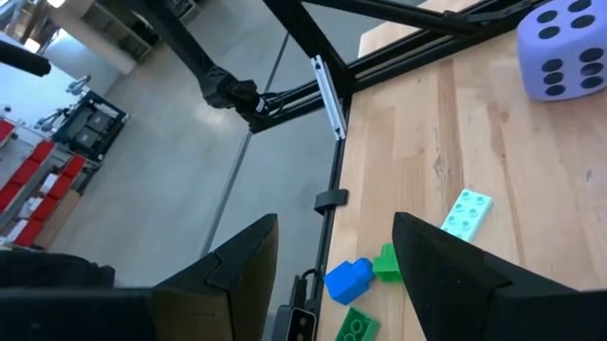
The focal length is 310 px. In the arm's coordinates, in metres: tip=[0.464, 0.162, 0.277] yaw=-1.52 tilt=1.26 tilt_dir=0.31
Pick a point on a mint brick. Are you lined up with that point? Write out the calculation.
Mint brick: at (467, 213)
Where the gripper would land if lowered straight down: below the image
Error right in the image ~ 0.022 m
Error up in the image ~ 0.143 m
Image right, in the arm's axes = (cos(yaw), sin(yaw)) = (cos(-1.52), sin(-1.52)) = (0.051, -0.999)
Image up, in the arm's axes = (-sin(yaw), cos(yaw)) = (0.999, 0.051)
Move = error right * image right + error up * image up = 0.022 * (0.051, -0.999) + 0.143 * (0.999, 0.051) = (0.144, -0.015) m
New position = tip + move = (0.464, 0.162) + (0.144, -0.015) = (0.608, 0.147) m
Length of the move = sqrt(0.144**2 + (-0.015)**2) = 0.145 m
Lined up (within 0.02 m)? 0.145 >= 0.02, so no
